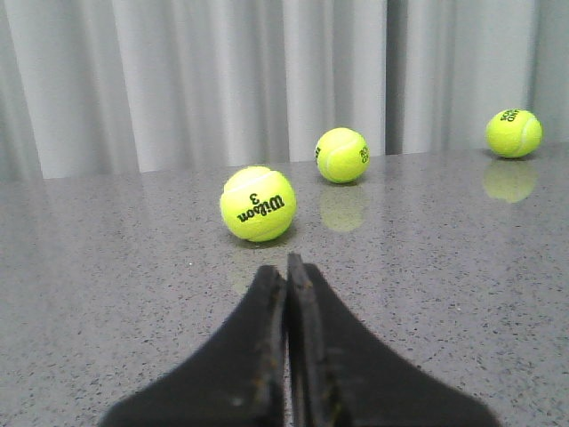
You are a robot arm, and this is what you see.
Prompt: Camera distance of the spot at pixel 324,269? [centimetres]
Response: ~34.2 cm.

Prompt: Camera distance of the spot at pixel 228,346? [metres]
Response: ~0.077 m.

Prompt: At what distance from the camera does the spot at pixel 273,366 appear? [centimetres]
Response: ~7.2 cm.

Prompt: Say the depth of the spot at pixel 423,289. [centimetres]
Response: ~30.7 cm.

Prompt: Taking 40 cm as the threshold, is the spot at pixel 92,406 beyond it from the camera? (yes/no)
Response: No.

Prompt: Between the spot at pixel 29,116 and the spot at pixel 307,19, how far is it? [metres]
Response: ~0.426 m.

